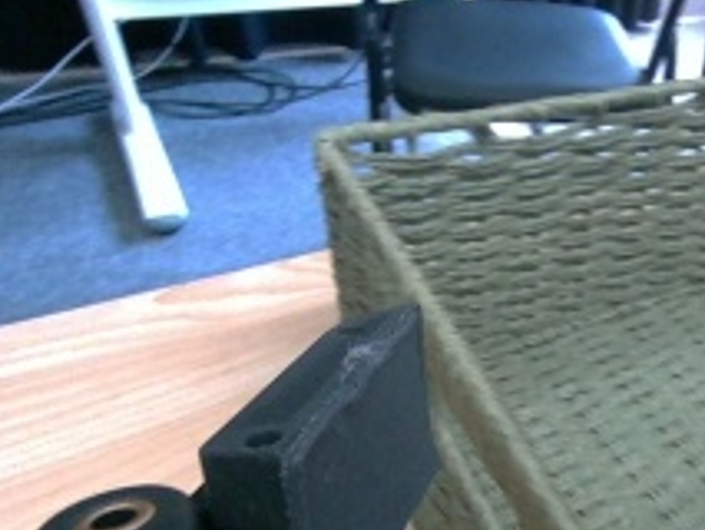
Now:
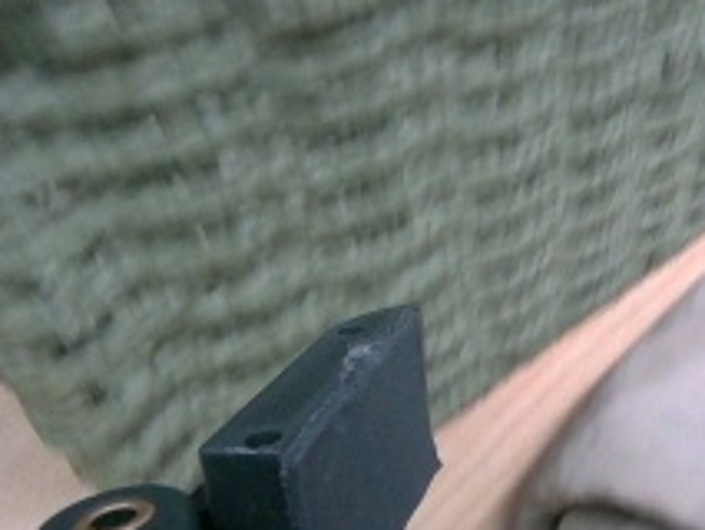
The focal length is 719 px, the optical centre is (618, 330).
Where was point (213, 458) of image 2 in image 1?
on the gripper
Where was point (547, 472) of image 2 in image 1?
out of view
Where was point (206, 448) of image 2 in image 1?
on the gripper
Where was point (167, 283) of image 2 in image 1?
out of view
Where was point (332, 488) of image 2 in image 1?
on the gripper
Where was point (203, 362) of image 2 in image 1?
out of view
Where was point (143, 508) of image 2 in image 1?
on the gripper
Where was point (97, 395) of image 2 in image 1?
out of view
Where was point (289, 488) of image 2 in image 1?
on the gripper
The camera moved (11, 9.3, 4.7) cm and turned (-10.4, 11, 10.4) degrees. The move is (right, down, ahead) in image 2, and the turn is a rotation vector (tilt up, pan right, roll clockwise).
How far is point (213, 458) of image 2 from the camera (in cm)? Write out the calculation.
Match in image 1: it moves with the camera, so can't triangulate
Depth by eye ≈ 6.4 cm
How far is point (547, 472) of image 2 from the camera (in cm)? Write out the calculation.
Match in image 1: out of view, so can't triangulate
Depth by eye ≈ 15.4 cm
